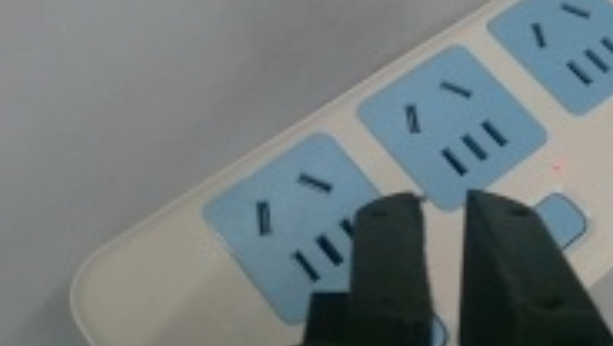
Q1. camera to the surface at (288, 81) longer than camera to the surface at (494, 297)? (yes/no)
A1. Yes.

Q2. camera to the surface at (204, 78) longer than camera to the surface at (394, 88)? (yes/no)
A2. Yes.

Q3. camera to the surface at (84, 307) longer than camera to the surface at (88, 227)? (yes/no)
A3. No.

Q4. Depth estimate for the surface at (354, 28), please.
A4. 0.217 m.

Q5. In the actual world, the surface at (288, 81) is how far from the surface at (394, 88)?
A5. 0.045 m.

